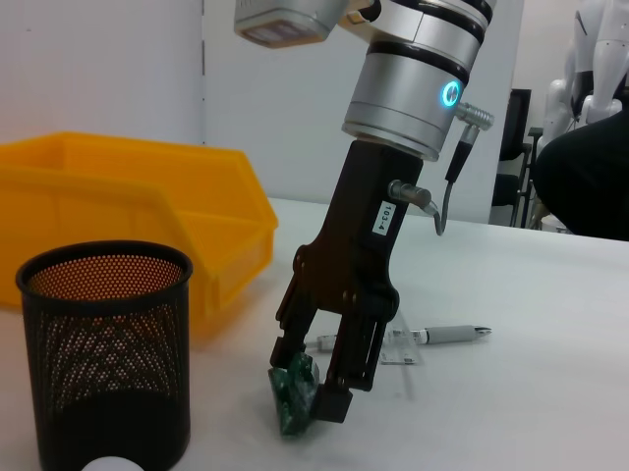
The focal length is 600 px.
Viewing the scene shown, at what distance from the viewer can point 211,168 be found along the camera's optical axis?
519mm

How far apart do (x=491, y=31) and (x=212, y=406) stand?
55.7 centimetres

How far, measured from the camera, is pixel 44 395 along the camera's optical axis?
0.940 ft

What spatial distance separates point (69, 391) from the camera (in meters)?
0.281

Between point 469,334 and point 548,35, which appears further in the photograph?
point 548,35

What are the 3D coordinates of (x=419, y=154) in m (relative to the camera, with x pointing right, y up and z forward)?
(0.056, 0.042, 0.302)

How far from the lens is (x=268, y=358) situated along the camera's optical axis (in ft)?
1.392

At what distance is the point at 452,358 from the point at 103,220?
26.7 centimetres

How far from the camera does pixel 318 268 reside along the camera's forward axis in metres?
0.326

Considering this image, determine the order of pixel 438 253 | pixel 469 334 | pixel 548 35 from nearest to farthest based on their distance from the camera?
pixel 469 334, pixel 438 253, pixel 548 35

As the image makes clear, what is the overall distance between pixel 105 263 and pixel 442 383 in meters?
0.231

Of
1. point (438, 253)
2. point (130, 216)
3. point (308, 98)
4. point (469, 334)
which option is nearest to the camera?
point (130, 216)

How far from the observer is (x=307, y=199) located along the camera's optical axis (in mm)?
831

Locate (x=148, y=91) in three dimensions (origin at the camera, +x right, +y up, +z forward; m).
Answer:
(-0.185, 0.171, 0.700)

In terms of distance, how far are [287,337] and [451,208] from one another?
481mm

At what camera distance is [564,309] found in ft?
1.744

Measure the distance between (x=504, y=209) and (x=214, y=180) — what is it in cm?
230.3

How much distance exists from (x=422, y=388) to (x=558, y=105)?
6.496ft

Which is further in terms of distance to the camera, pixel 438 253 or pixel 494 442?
pixel 438 253

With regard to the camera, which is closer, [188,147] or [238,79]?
[188,147]

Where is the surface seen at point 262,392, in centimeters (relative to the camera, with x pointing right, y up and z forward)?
(-2.9, -9.9, 38.3)

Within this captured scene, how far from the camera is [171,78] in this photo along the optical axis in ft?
2.450

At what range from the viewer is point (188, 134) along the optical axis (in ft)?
2.652
